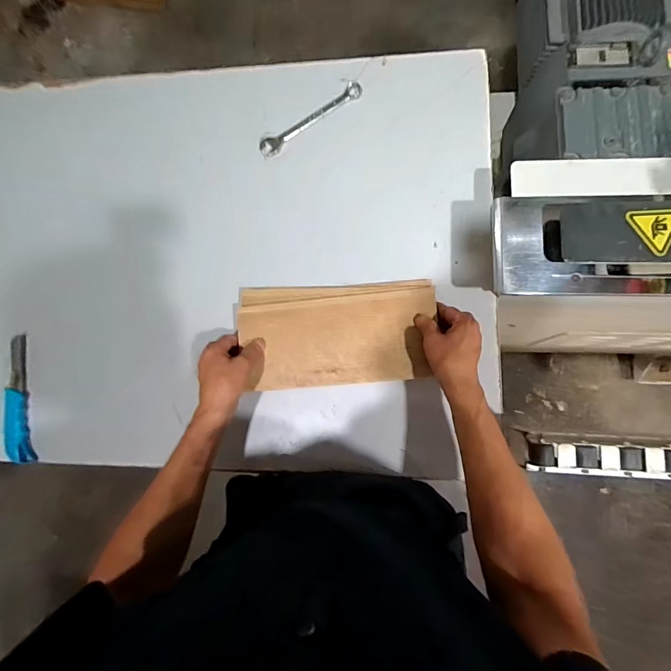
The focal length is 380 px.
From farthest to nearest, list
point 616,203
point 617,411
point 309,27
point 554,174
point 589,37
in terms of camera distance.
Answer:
point 309,27 → point 617,411 → point 589,37 → point 554,174 → point 616,203

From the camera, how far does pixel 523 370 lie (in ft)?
4.67

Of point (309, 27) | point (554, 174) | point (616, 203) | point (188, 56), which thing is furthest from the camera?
point (309, 27)

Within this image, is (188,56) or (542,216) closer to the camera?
(542,216)

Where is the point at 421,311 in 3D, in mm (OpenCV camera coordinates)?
(125, -34, 556)

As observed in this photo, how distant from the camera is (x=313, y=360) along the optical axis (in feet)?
1.87

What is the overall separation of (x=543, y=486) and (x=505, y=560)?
112.1cm

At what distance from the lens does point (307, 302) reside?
0.59 metres

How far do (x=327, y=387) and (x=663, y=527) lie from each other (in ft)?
4.75

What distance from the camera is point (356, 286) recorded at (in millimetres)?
597

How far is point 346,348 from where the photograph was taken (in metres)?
0.56

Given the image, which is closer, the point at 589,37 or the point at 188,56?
the point at 589,37

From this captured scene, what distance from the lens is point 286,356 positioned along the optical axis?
0.57m

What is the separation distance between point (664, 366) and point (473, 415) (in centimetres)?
125.5

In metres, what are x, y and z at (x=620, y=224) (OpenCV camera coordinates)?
(0.349, -0.136, 0.469)

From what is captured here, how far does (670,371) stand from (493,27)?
1504 mm

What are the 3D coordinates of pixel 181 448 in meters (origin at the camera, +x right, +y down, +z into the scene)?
(-0.191, 0.140, 0.475)

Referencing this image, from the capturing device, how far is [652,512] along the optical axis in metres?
1.30

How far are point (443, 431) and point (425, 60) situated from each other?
1.981 ft

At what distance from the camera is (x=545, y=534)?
0.37m

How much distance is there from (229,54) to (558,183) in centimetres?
176.7

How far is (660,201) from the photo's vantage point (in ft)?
1.53
